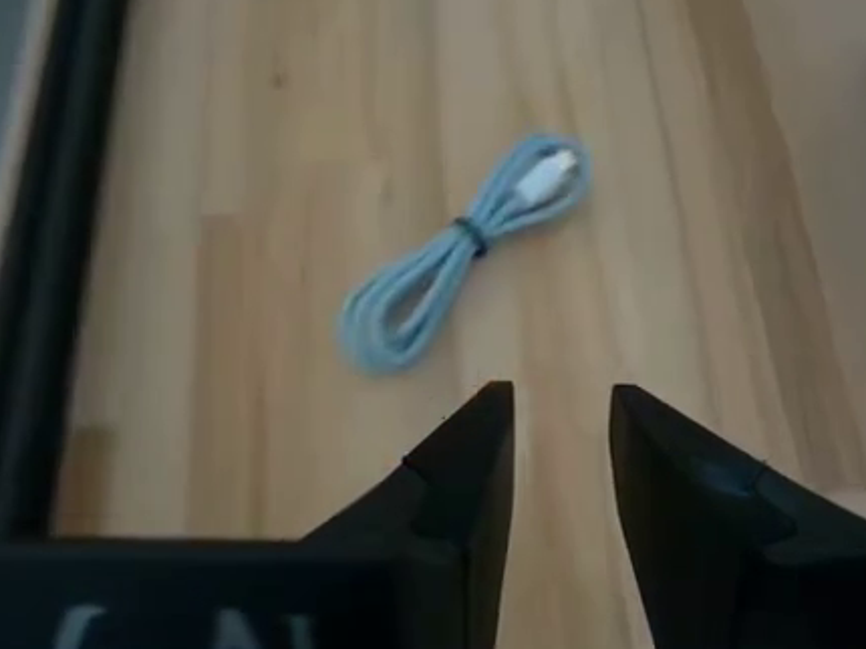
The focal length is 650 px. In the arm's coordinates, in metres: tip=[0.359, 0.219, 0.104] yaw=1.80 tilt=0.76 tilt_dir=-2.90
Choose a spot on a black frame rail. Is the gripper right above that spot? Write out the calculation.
Black frame rail: at (37, 238)
Spot straight below the gripper: (550, 502)
Error right in the picture ≈ -0.179 m
Error up in the picture ≈ 0.085 m
Picture right, in the arm's axes = (cos(yaw), sin(yaw)) = (cos(1.80), sin(1.80)) = (-0.227, 0.974)
Picture up, in the arm's axes = (-sin(yaw), cos(yaw)) = (-0.974, -0.227)
Move = error right · picture right + error up · picture up = -0.179 · (-0.227, 0.974) + 0.085 · (-0.974, -0.227) = (-0.042, -0.194) m
Target = tip + move = (0.359, 0.219) + (-0.042, -0.194) = (0.317, 0.025) m
Distance to move = √((-0.042)² + (-0.194)²) = 0.198 m
Lined up (within 0.02 m)? 0.198 ≥ 0.02, so no
